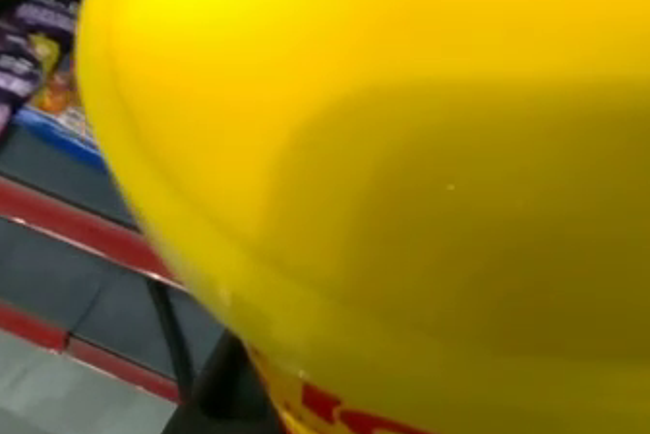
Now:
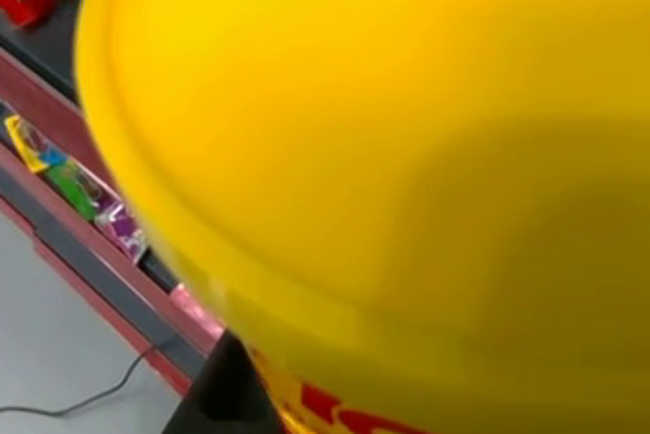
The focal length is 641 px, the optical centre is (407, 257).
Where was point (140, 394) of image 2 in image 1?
out of view
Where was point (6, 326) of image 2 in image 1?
out of view
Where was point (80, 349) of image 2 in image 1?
out of view
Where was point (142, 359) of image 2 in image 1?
out of view
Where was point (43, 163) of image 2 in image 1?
out of view
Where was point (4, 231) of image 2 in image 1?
out of view
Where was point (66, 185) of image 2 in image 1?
out of view
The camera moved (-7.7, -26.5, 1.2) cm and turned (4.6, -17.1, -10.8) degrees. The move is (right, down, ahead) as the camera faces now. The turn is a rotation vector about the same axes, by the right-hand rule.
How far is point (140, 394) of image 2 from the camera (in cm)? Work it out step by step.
Match in image 1: out of view, so can't triangulate
Depth by eye ~ 123.0 cm
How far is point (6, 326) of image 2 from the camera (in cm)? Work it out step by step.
Match in image 1: out of view, so can't triangulate
Depth by eye ~ 129.3 cm
